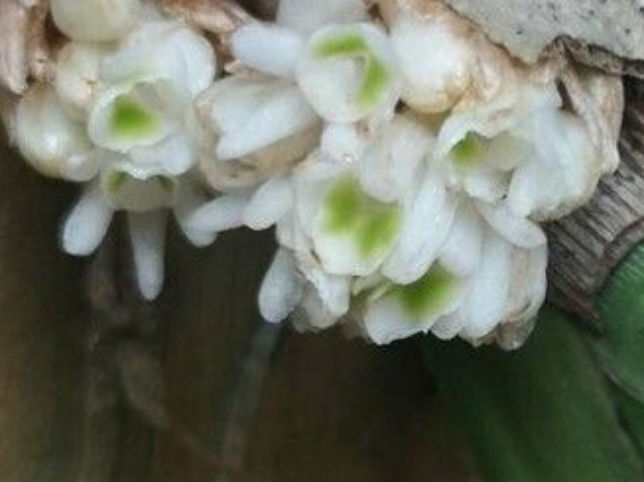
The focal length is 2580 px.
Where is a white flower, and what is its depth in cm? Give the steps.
Location: (520, 162)
Edges: (442, 126), (591, 191)
Apparent size = √((591 - 442)² + (191 - 126)²) = 163 px
Real size ≈ 1.5 cm
Distance = focal length × real size / apparent size = 2580 × 1.5 / 163 = 23.7 cm
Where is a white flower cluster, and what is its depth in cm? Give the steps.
Location: (318, 146)
Edges: (28, 87), (578, 205)
Apparent size = √((578 - 28)² + (205 - 87)²) = 563 px
Real size ≈ 5.0 cm
Distance = focal length × real size / apparent size = 2580 × 5.0 / 563 = 22.9 cm
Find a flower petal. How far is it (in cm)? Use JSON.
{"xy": [422, 231], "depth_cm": 22.8}
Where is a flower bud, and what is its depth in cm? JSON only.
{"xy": [52, 136], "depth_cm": 23.6}
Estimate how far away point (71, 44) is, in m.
0.235
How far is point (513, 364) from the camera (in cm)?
26.0
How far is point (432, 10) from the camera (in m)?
0.232
